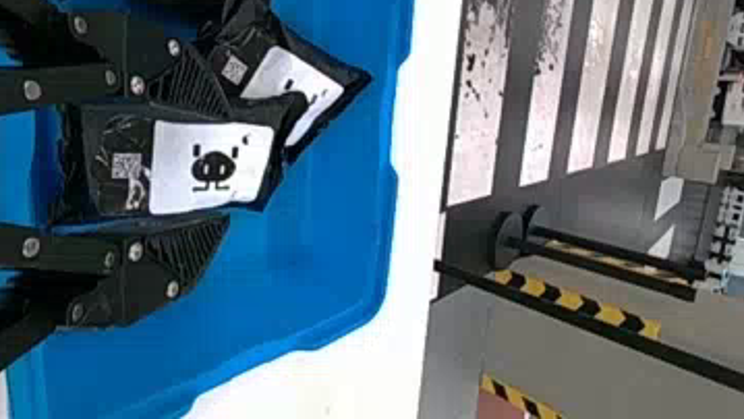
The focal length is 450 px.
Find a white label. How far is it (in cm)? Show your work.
Position in the image: (210, 158)
Edges: (152, 169), (266, 169)
Size in the image = 266 - 152 = 114 px
True size ≈ 6.6 cm
Depth = focal length * true size / size in the image = 450 * 6.6 / 114 = 26.1 cm
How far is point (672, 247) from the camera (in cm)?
745.9
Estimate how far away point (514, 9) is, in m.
2.11
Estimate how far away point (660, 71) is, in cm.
454.4
